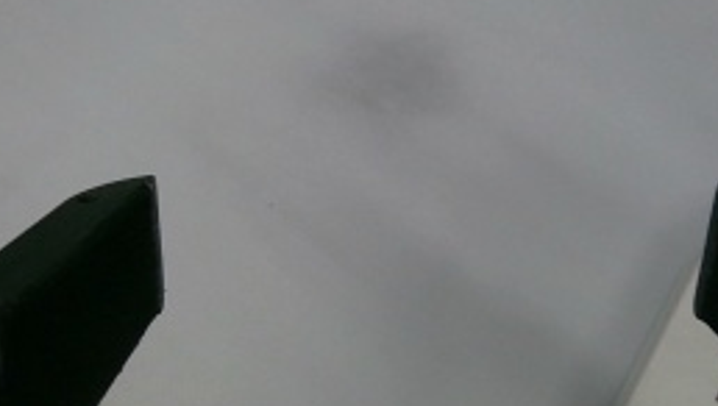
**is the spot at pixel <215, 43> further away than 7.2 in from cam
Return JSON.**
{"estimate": true}

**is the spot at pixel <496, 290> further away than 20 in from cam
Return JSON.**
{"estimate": false}

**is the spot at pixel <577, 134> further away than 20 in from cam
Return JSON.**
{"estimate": false}

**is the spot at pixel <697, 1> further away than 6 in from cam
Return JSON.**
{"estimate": true}

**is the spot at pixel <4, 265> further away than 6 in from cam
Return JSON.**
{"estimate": false}

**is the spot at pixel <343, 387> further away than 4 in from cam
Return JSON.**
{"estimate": true}

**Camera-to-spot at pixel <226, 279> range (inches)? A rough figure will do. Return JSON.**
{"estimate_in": 10}

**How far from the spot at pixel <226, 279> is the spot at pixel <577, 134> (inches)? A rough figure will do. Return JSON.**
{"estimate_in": 6}

